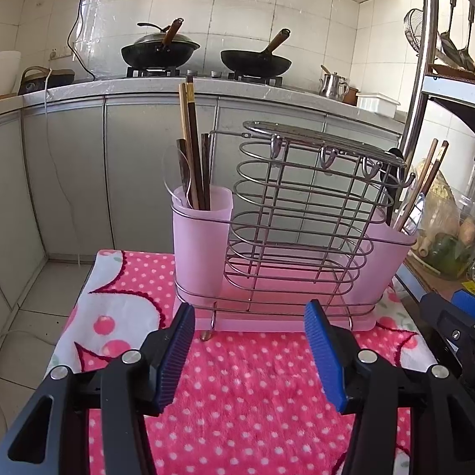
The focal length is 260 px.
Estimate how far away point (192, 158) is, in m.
0.241
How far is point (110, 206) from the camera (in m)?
0.881
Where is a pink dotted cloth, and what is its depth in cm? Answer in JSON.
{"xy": [249, 425], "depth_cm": 20.9}
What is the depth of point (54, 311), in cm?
75.3
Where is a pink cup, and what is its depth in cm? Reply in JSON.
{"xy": [200, 238], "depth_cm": 23.7}
